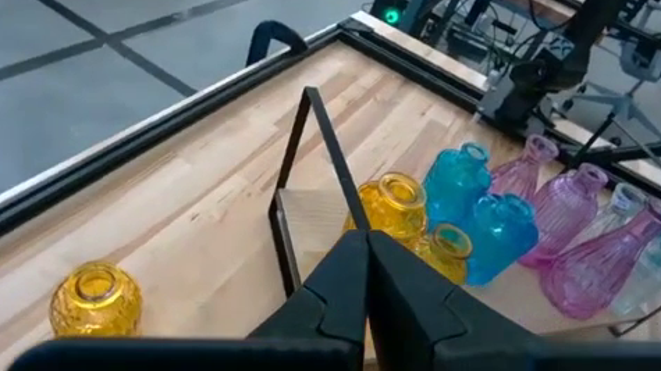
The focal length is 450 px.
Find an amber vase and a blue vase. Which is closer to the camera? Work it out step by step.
Amber vase: at (98, 300), depth: about 30.5 cm
Blue vase: at (500, 228), depth: about 42.9 cm
Depths: 30.5 < 42.9
Closer: amber vase
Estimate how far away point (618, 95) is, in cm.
321.7
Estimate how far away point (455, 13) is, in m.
2.772
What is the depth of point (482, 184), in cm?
46.3
